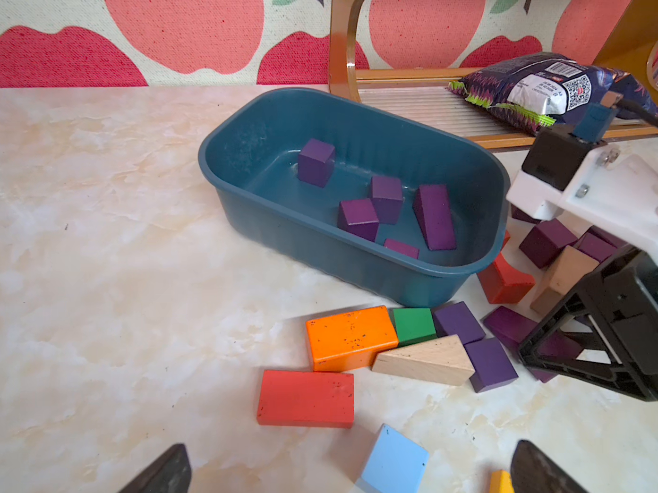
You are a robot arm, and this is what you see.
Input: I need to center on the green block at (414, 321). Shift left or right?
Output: right
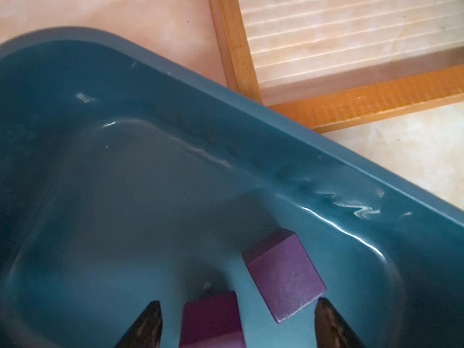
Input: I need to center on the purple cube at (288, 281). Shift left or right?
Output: right
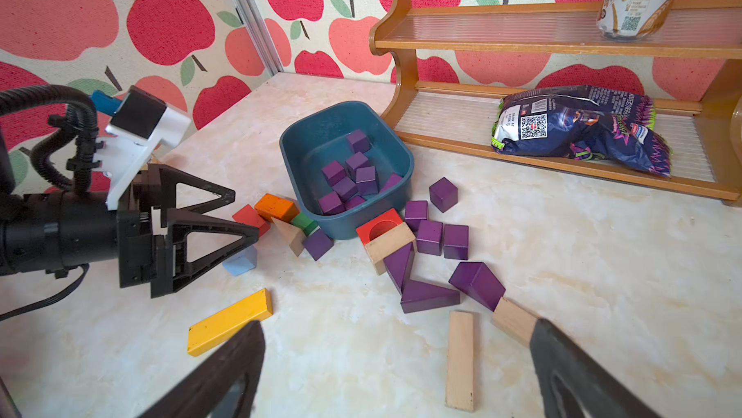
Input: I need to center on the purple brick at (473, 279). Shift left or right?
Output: right
